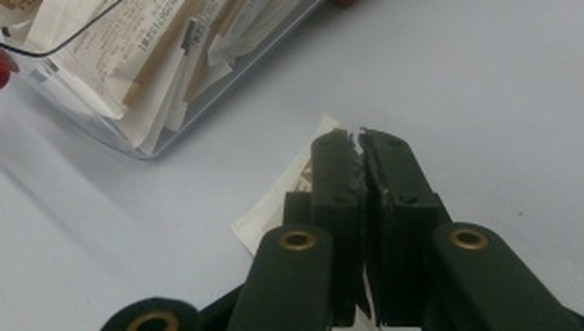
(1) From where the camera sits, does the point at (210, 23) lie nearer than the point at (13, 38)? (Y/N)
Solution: Y
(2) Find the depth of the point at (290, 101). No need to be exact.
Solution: 18 centimeters
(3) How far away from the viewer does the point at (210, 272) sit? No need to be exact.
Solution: 14 centimeters
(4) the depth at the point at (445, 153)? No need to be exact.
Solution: 16 centimeters
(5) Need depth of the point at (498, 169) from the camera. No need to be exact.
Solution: 16 centimeters
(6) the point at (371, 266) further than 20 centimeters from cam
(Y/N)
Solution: N
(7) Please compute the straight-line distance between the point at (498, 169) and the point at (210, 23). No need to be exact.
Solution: 11 centimeters
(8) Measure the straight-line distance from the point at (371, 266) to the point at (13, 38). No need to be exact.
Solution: 17 centimeters
